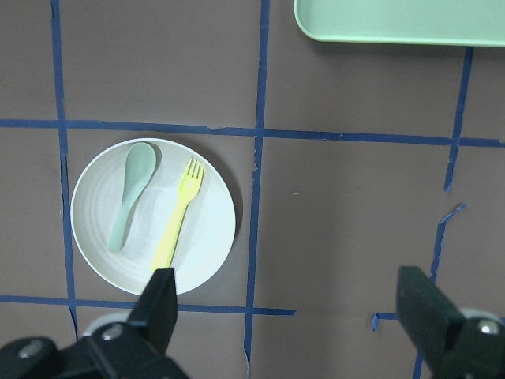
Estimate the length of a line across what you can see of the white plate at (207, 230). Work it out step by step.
Actual size ≈ 19.8 cm
Edge pixels: (71, 216), (234, 216)
Apparent size = 234 − 71 = 163 px
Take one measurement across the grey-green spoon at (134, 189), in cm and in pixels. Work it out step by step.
Actual size ≈ 13.7 cm
Edge pixels: (122, 247), (144, 143)
Apparent size = √((144 − 122)² + (247 − 143)²) = 106 px
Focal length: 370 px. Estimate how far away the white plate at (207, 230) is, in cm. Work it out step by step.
Depth = focal length × actual size ÷ apparent size = 370 × 19.8 ÷ 163 = 44.9 cm
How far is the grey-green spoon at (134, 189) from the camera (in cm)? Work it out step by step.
Depth = focal length × actual size ÷ apparent size = 370 × 13.7 ÷ 106 = 47.8 cm
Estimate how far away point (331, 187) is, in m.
0.461
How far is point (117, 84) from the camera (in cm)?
43.7
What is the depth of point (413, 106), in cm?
44.1
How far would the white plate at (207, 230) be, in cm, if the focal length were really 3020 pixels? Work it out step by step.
Depth = focal length × actual size ÷ apparent size = 3020 × 19.8 ÷ 163 = 366.8 cm
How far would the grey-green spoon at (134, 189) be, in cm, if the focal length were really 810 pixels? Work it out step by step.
Depth = focal length × actual size ÷ apparent size = 810 × 13.7 ÷ 106 = 104.7 cm
